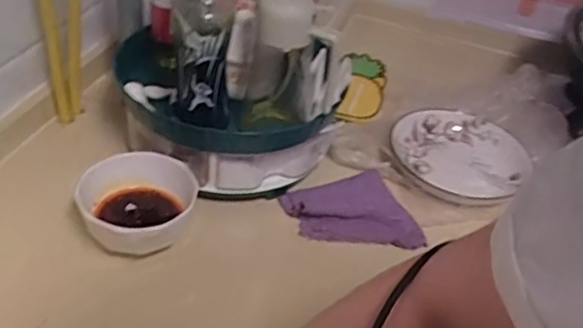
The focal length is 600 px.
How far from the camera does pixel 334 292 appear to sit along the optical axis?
79.3 cm

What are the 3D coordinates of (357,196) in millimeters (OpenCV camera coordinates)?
(86, 42, 779)

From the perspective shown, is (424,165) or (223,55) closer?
(223,55)

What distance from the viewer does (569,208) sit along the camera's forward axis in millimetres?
262

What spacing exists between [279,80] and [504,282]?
447mm

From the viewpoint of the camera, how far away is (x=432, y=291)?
35.6 centimetres

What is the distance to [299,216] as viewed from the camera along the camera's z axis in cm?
74.6

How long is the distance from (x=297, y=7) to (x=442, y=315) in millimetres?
368

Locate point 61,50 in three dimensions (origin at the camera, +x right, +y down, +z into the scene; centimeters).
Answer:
(-29.5, -14.6, 77.3)

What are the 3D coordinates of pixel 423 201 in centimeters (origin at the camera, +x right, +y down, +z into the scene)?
(17.8, 5.1, 81.1)

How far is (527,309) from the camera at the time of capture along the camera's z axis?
0.905 ft

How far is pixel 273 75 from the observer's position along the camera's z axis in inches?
27.12

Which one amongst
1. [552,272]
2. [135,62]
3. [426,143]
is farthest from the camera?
[426,143]

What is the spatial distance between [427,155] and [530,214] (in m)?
0.61

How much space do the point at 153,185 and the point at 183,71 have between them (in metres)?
0.14

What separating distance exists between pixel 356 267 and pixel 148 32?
0.42m

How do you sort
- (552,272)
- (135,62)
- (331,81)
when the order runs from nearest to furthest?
(552,272) → (331,81) → (135,62)

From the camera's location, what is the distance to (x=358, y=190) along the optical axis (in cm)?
79.1

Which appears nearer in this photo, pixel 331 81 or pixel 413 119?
pixel 331 81

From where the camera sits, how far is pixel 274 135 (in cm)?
69.4

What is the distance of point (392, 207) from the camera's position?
779mm

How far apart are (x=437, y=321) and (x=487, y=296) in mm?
35

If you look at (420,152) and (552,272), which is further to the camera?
(420,152)
